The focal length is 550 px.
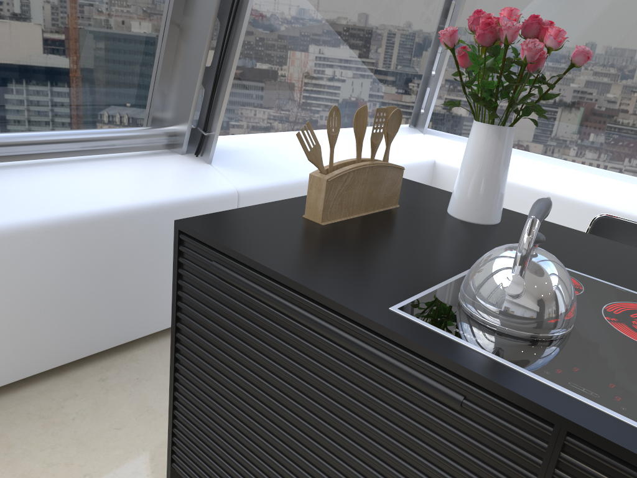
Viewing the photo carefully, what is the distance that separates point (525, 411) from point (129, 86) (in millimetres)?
2122

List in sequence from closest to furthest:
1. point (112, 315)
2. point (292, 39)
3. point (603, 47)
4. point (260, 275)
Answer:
point (260, 275) < point (112, 315) < point (292, 39) < point (603, 47)

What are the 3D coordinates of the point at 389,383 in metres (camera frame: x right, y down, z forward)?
(0.13, 0.26, 1.00)

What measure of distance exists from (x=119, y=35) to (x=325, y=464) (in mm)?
1856

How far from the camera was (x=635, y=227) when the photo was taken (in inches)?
73.8

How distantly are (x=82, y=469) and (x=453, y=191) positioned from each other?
1411 millimetres

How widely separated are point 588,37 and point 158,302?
9.19ft

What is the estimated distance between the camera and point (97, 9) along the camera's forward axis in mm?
2095

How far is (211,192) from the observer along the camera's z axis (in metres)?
2.36

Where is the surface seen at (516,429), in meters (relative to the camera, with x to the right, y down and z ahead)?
(0.30, 0.29, 0.84)

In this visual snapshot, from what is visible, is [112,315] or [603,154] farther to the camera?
[603,154]

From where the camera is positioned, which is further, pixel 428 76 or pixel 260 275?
pixel 428 76

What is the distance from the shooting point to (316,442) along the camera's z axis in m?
1.16

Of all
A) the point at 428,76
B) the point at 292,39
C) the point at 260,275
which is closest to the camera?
the point at 260,275

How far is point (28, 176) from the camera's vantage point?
78.8 inches

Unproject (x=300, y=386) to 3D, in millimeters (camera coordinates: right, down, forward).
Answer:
(-39, 312, 1169)

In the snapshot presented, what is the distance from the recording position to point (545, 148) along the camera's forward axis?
368 cm

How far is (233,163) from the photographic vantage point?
2.64 meters

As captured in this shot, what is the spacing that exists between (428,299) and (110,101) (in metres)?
1.82

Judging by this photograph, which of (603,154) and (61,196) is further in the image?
(603,154)

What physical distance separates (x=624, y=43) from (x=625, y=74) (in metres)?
0.17

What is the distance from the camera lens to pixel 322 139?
10.9 ft

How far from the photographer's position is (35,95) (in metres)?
2.12
